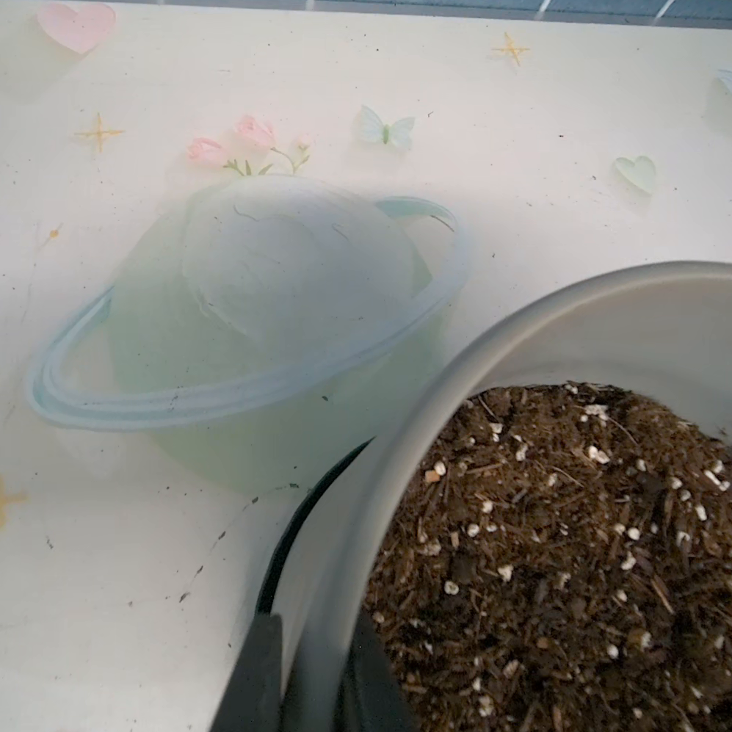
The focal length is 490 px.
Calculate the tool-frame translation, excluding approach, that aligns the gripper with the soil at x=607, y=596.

Move 9.0 centimeters to the right and 4.4 centimeters down.

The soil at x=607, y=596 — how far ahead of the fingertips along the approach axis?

3.8 centimeters.

